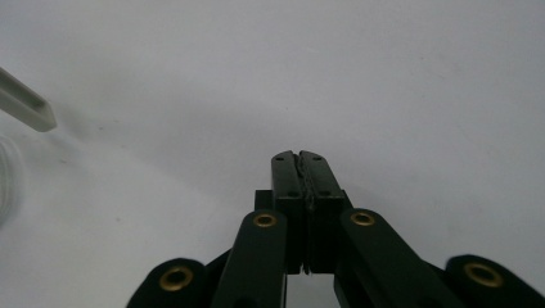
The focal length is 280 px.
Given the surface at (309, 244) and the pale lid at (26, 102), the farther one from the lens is the pale lid at (26, 102).
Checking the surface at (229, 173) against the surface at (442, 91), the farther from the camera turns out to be the surface at (442, 91).
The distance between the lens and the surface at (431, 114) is 18 centimetres.
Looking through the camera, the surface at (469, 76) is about 19 centimetres away.
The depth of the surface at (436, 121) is 17 centimetres.
